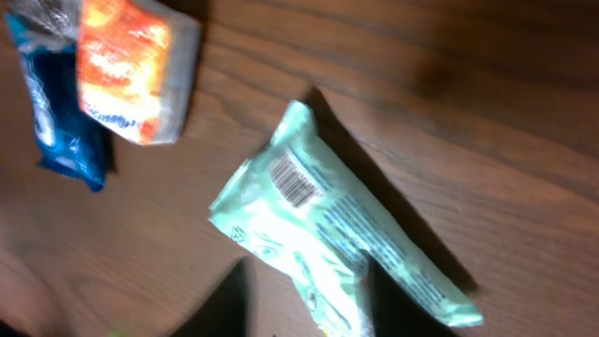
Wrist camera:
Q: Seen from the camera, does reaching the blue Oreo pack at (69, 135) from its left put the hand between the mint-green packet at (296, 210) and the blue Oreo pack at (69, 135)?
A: no
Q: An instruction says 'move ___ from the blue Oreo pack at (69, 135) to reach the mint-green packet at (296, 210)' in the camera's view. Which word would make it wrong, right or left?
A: left
